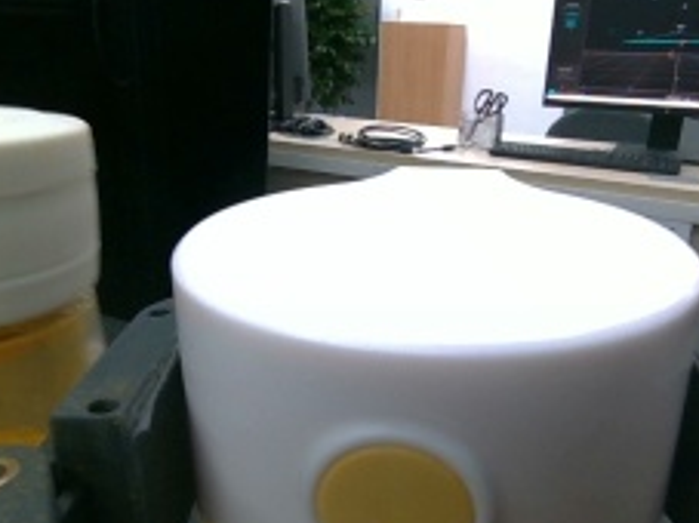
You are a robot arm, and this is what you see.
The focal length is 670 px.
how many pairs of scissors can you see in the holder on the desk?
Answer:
There is one pair of scissors.
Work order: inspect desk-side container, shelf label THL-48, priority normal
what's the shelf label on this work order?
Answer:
THL-48
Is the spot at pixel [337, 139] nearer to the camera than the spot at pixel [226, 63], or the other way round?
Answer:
spot at pixel [226, 63]
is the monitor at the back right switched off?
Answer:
No, its screen is on and showing lines on a dark background.
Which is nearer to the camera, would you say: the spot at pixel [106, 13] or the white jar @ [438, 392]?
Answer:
white jar @ [438, 392]
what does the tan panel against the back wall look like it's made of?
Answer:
Wood or wood-look board
